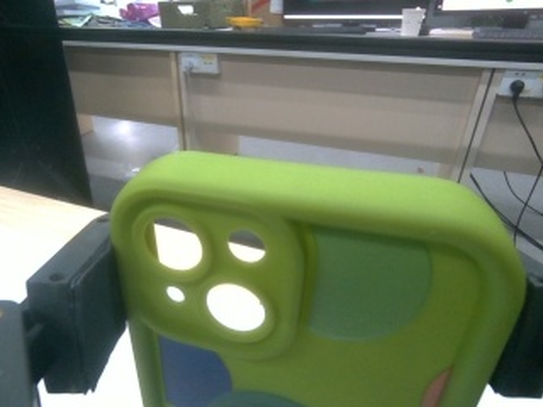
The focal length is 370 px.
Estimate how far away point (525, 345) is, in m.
0.065
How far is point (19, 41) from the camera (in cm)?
123.3
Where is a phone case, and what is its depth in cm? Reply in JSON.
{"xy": [358, 316], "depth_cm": 6.1}
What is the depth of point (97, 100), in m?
1.881
